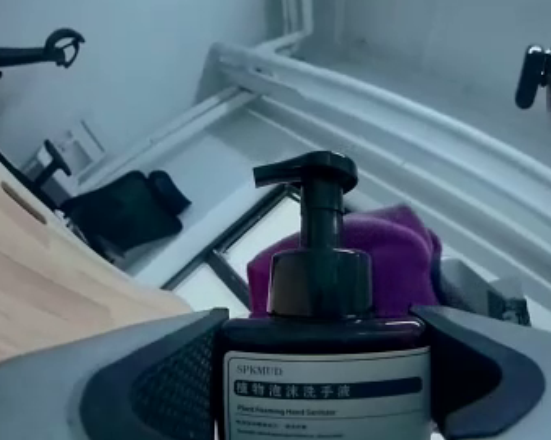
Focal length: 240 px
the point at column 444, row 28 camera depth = 1.35 meters.
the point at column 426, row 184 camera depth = 1.26 meters.
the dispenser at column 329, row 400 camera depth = 0.08 meters.
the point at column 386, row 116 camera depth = 1.23 meters.
